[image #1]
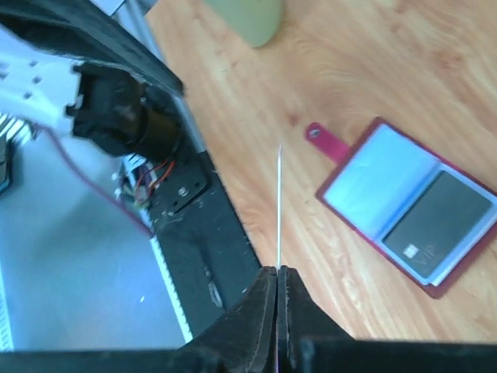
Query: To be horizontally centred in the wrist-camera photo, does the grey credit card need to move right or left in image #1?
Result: left
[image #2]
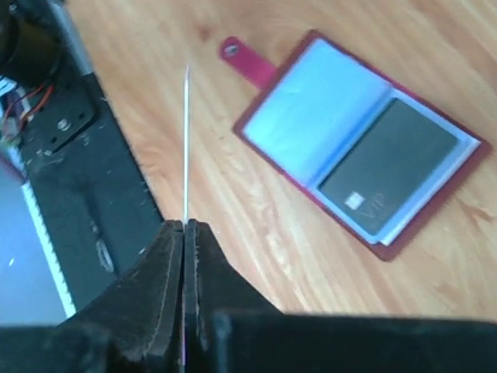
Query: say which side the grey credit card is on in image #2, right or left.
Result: right
